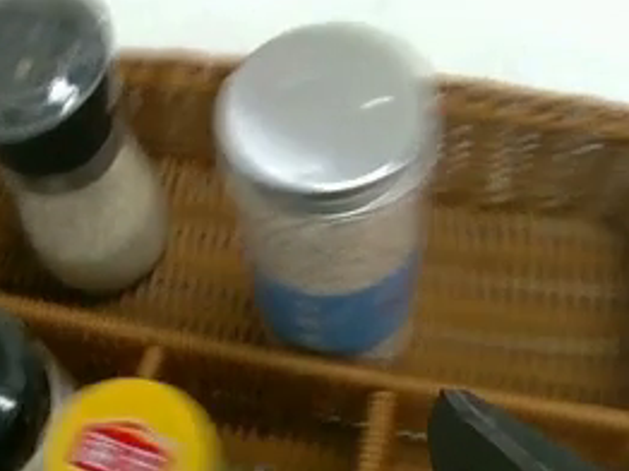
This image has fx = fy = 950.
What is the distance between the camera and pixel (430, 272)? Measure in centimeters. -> ~40.5 centimeters
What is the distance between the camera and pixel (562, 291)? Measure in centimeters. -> ~39.5 centimeters
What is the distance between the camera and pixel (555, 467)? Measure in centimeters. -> ~10.9 centimeters
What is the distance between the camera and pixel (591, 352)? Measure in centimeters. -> ~38.2 centimeters
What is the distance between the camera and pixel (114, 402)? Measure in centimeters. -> ~18.9 centimeters
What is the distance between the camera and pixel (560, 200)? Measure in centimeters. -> ~40.5 centimeters
